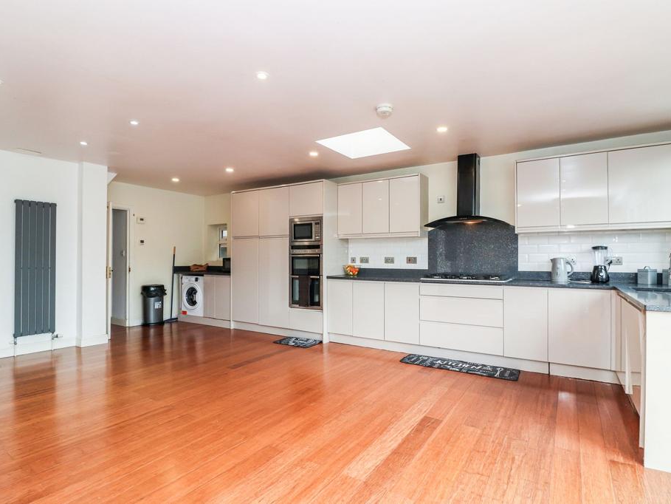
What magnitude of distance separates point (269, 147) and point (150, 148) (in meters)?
1.35

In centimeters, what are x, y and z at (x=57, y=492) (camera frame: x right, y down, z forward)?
(-138, 119, 190)

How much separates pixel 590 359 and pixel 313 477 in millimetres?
2863

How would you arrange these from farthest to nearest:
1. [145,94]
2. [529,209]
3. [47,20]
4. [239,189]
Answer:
[239,189] → [529,209] → [145,94] → [47,20]

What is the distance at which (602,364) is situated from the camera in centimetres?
339

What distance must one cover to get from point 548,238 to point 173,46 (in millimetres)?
4024

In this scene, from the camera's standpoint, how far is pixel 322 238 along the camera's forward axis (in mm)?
5171

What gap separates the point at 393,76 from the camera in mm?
2586

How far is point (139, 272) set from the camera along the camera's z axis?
650 centimetres

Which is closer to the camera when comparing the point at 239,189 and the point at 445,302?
the point at 445,302

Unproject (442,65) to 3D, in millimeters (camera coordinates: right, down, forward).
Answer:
(692, -1203, 2429)

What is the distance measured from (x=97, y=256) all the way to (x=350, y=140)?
3.75 m

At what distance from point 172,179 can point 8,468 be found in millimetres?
4525

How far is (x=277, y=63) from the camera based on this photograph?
2404 millimetres

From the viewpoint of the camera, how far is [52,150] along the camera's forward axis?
4.45m

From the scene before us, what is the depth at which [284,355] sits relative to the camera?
4.55 metres

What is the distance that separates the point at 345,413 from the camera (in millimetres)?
2841

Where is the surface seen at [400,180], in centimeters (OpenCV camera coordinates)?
(83, -91, 481)

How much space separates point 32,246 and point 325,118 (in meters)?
3.99

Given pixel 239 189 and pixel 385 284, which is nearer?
pixel 385 284

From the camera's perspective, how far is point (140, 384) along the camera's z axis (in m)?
3.50

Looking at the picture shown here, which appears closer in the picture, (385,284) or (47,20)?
(47,20)

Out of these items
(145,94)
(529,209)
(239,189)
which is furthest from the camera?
(239,189)
